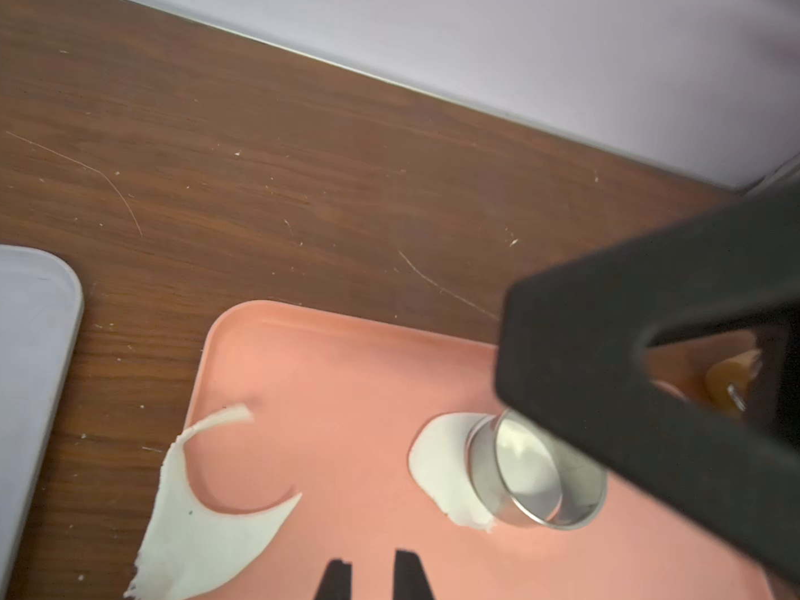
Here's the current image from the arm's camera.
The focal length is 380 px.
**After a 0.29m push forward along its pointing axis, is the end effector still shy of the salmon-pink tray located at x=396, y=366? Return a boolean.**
False

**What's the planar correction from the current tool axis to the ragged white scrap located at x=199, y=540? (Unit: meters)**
0.073m left / 0.070m down

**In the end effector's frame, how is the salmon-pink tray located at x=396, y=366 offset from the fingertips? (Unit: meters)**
0.031m right / 0.043m down / 0.167m forward

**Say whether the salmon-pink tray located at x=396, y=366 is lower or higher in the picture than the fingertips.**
Higher

